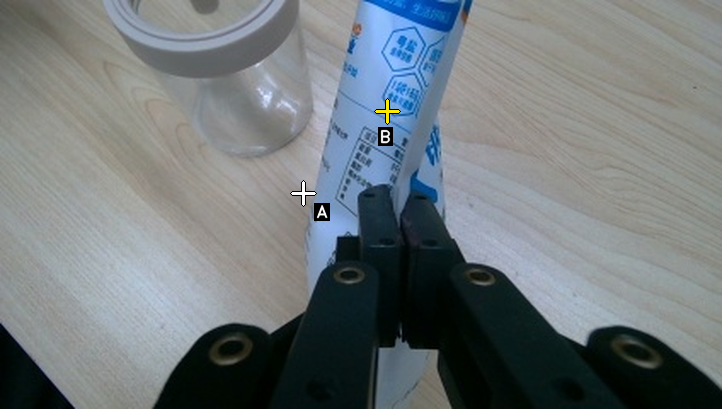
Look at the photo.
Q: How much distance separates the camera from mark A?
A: 21.9 cm.
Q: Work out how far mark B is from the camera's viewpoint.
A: 10.8 cm.
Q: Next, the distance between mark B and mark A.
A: 12.1 cm.
